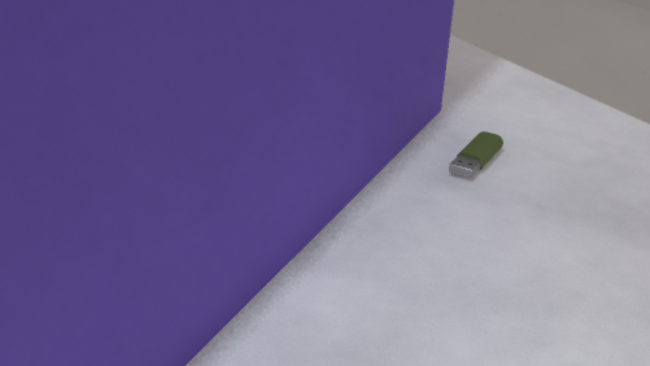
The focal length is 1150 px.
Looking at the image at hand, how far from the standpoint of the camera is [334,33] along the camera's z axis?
46.5 cm

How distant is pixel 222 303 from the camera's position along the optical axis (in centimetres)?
43.2

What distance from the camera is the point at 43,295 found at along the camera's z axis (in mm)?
320

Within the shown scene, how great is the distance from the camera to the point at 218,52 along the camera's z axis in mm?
378

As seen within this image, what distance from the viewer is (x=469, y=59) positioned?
705mm

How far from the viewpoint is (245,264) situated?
442 mm
